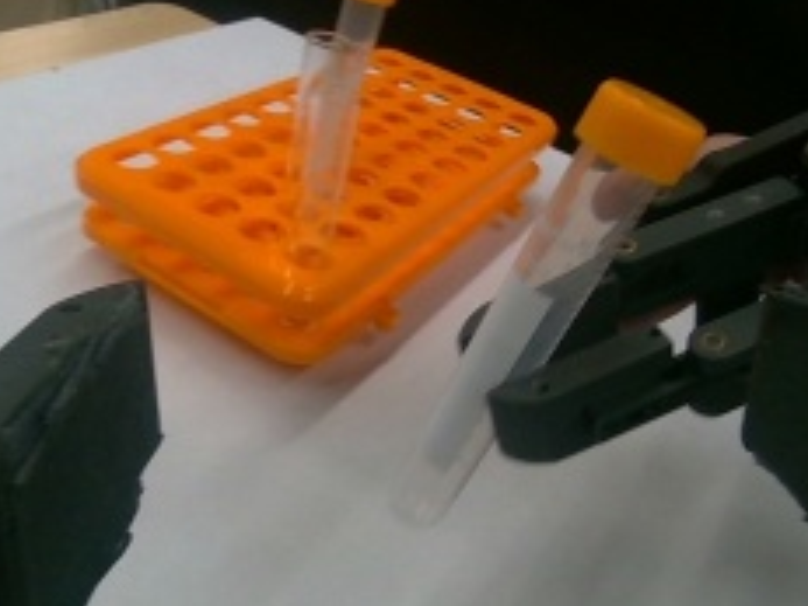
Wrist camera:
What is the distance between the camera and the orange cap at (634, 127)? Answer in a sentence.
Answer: As far as I can tell, the orange cap at (634, 127) is 0.132 m from the camera.
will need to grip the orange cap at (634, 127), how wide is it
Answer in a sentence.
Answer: In reality, the orange cap at (634, 127) is 0.014 m wide.
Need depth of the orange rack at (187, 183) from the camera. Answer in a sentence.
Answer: The distance between the lens and the orange rack at (187, 183) is 0.307 m.
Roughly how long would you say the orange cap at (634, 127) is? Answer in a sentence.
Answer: The object referred to as the orange cap at (634, 127) is roughly 0.020 m long.
